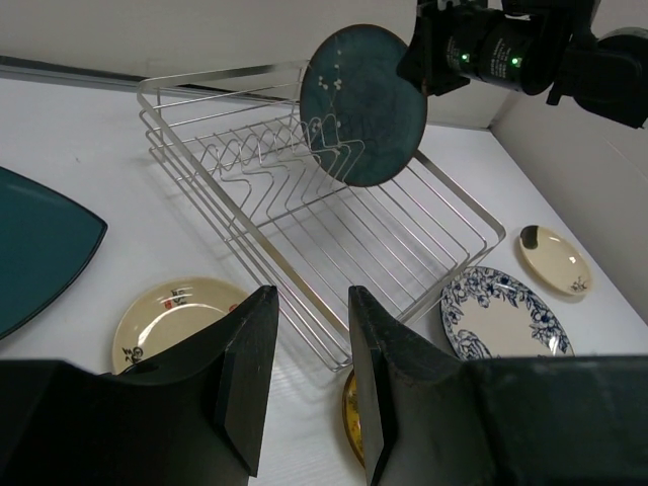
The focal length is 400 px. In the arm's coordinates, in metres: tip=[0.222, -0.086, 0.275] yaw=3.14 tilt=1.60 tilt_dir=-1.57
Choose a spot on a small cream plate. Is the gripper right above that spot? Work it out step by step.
Small cream plate: at (176, 309)
Going straight down, the gripper lands at: (214, 458)
Gap right in the image ≈ -0.064 m
Gap up in the image ≈ 0.138 m
Image right, in the arm's axes = (cos(yaw), sin(yaw)) = (cos(3.14), sin(3.14)) = (-1.000, 0.002)
Image up, in the arm's axes = (-sin(yaw), cos(yaw)) = (-0.002, -1.000)
Move = gap right × image right + gap up × image up = -0.064 × (-1.000, 0.002) + 0.138 × (-0.002, -1.000) = (0.064, -0.138) m
Goal = tip + move = (0.222, -0.086) + (0.064, -0.138) = (0.286, -0.224) m
Distance to move = √(0.064² + (-0.138)²) = 0.152 m
Lined up (within 0.02 m)? 0.152 ≥ 0.02, so no
